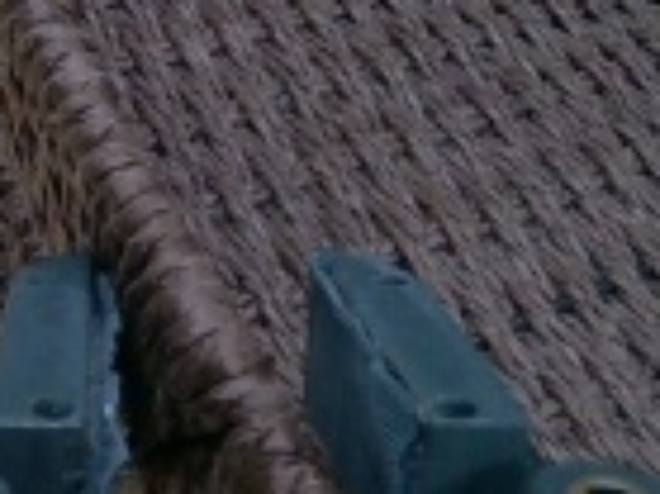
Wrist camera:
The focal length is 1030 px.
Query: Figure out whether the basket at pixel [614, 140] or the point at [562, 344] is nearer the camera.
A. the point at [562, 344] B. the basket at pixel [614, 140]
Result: A. the point at [562, 344]
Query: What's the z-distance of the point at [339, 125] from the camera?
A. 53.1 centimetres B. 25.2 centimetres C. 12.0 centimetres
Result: B. 25.2 centimetres
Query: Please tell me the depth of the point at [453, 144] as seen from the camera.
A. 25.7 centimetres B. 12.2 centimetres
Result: A. 25.7 centimetres
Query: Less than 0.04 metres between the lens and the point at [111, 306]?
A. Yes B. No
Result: B. No
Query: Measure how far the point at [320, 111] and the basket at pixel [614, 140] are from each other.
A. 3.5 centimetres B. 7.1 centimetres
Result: B. 7.1 centimetres
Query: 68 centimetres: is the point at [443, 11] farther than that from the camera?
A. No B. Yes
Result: A. No
